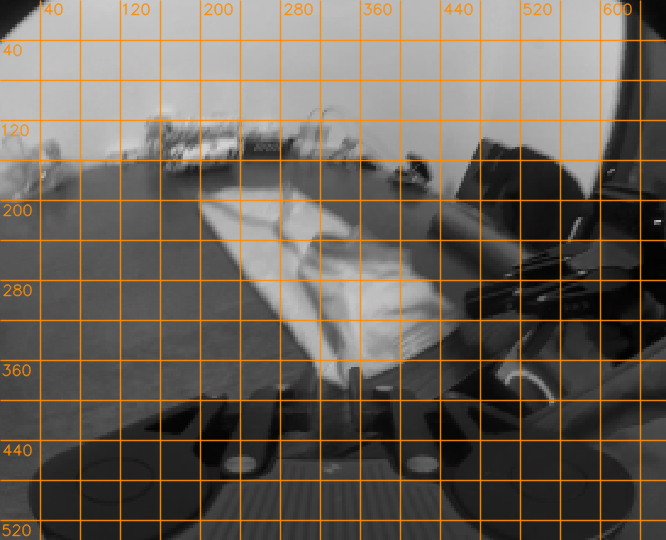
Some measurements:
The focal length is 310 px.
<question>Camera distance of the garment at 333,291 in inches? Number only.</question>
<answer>10.1</answer>
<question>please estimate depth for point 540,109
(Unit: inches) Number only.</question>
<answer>36.0</answer>
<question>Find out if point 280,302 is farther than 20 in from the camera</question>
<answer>No.</answer>
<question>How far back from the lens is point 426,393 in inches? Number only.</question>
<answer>7.9</answer>
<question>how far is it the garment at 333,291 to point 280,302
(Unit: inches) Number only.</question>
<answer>1.8</answer>
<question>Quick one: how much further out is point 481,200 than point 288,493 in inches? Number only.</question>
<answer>36.1</answer>
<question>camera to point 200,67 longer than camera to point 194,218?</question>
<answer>Yes.</answer>
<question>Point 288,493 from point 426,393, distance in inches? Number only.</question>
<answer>6.8</answer>
